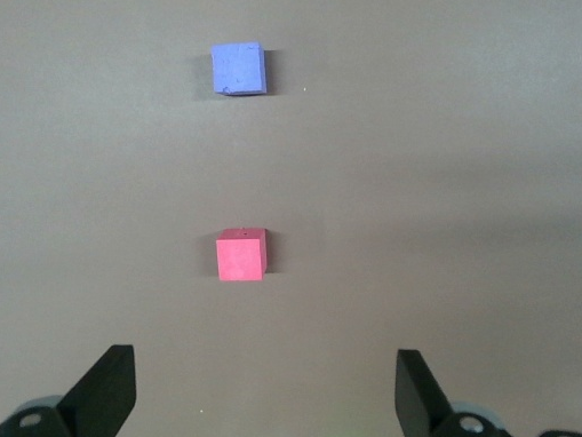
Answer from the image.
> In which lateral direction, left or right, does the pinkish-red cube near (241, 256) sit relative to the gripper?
Left.
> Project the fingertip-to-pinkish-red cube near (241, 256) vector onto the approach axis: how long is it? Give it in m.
0.434 m.
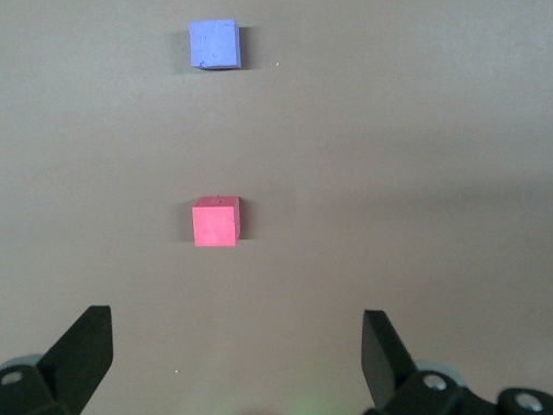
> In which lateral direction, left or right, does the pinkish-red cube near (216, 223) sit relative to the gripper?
Left.
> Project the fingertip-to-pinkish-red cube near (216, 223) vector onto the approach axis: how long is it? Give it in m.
0.437 m.
